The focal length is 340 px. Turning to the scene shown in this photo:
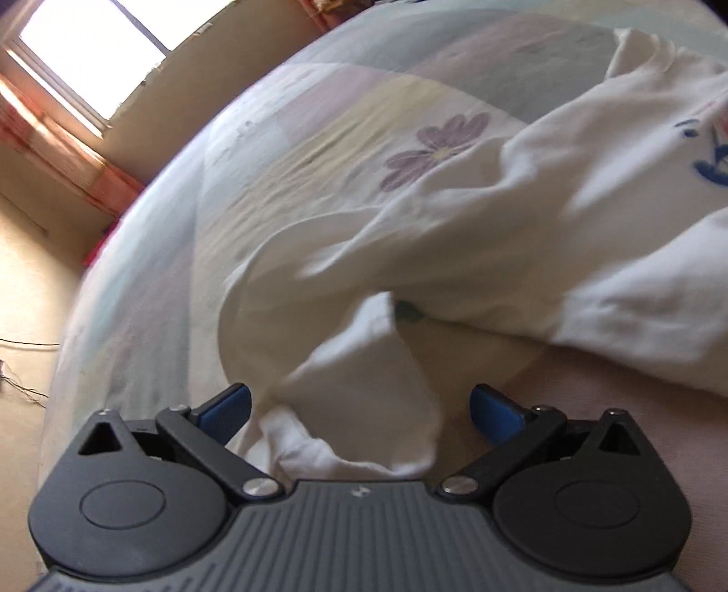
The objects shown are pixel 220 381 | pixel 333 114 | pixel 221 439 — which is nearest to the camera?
pixel 221 439

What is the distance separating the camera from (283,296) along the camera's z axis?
14.9cm

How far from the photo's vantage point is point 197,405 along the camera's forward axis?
0.740 feet

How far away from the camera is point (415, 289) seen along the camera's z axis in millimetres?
148

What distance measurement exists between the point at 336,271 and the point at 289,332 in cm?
3.5

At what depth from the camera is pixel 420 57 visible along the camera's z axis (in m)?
0.348

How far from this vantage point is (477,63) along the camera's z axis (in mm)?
274

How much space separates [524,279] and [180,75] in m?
2.330

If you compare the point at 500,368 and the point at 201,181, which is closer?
the point at 500,368

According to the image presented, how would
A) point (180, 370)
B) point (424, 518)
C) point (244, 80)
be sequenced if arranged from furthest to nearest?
1. point (244, 80)
2. point (180, 370)
3. point (424, 518)

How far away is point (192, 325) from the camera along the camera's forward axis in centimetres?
28.3

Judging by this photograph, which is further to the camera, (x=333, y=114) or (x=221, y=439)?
(x=333, y=114)

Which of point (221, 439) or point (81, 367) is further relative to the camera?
point (81, 367)

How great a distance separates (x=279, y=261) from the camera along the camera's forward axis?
0.152 m

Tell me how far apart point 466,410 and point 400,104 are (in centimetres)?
29.6

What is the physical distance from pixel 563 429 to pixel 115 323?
1.860 feet

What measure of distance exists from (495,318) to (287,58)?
220.8 centimetres

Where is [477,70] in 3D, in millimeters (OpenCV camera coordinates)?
(115, -235, 264)

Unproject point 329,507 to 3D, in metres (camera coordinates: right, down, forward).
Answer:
(-0.006, 0.037, 0.055)

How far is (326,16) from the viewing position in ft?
4.830

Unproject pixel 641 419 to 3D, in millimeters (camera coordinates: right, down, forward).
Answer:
(107, 43, 92)

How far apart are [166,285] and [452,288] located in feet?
1.176

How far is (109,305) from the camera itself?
0.508m
